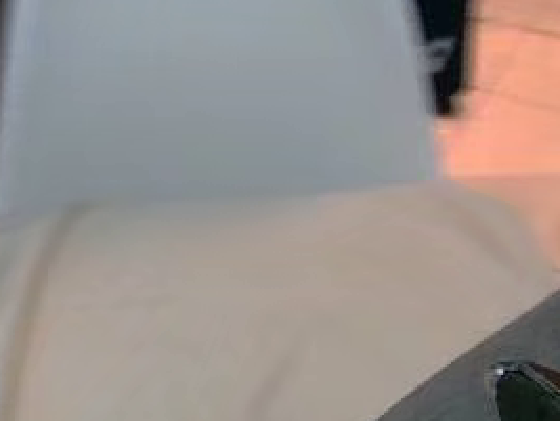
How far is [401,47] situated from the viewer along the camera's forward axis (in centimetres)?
65.0

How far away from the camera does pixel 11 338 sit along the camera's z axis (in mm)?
483

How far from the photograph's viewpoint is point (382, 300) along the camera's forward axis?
55.7 cm

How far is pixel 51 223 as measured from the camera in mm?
575

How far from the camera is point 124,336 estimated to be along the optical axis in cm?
50.0

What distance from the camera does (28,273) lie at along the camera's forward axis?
20.68 inches

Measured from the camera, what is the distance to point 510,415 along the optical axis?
10.8 cm

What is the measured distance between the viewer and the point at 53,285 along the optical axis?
0.521 meters
